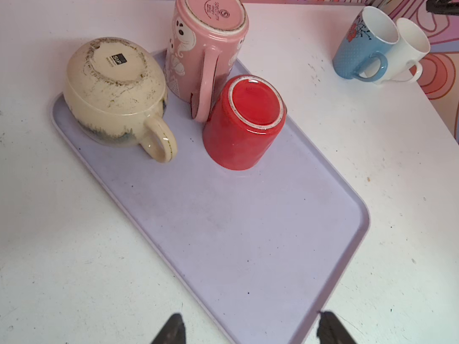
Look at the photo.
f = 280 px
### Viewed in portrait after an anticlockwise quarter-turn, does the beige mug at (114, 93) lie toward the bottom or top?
Bottom

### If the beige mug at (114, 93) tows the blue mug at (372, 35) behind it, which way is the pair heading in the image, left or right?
Left

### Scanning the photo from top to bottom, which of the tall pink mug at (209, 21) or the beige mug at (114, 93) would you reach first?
The tall pink mug

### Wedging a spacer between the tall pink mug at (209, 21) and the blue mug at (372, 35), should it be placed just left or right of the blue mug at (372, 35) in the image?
Left

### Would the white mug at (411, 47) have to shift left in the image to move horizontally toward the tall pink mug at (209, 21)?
Yes

